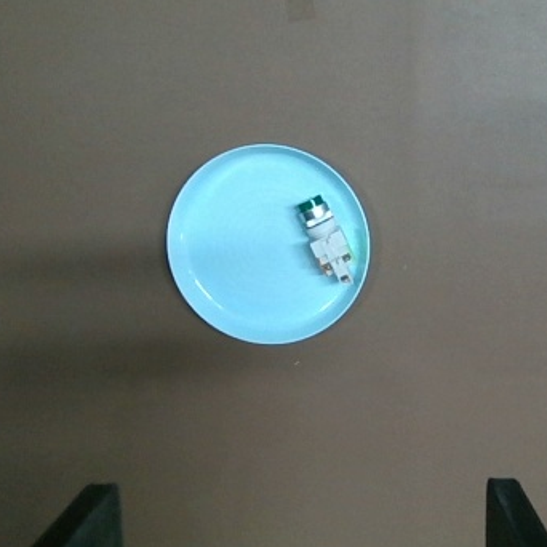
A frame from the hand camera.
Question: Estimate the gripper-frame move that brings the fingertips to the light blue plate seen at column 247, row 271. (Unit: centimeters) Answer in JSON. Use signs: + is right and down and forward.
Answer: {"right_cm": -8.3, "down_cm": -1.7, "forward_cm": 41.9}

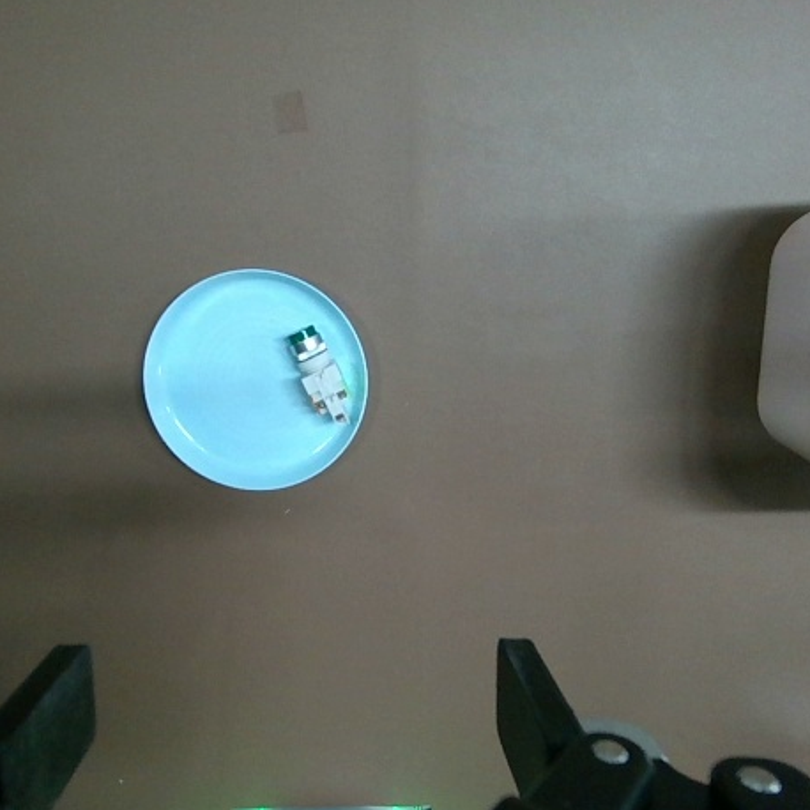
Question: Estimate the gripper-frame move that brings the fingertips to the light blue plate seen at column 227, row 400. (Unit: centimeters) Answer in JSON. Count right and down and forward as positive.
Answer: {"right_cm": -8.7, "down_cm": -2.4, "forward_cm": 41.7}

